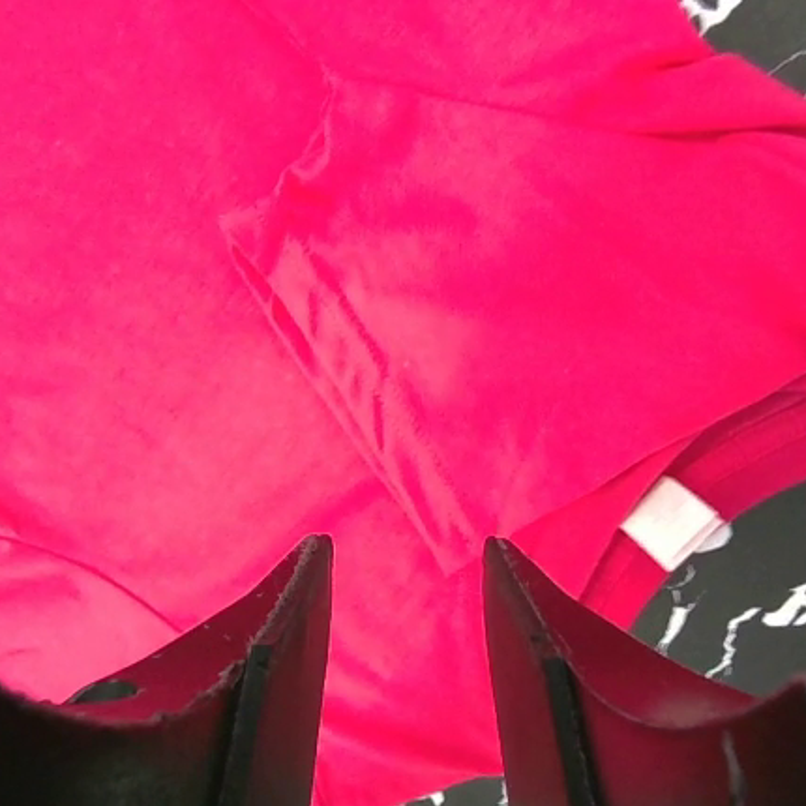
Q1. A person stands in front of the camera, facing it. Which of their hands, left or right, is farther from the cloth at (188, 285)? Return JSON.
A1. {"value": "left"}

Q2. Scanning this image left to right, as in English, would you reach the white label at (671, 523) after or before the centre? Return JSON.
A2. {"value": "after"}

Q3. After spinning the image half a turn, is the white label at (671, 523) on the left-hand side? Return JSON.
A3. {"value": "yes"}

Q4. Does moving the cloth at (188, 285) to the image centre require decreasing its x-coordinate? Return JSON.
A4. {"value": "no"}

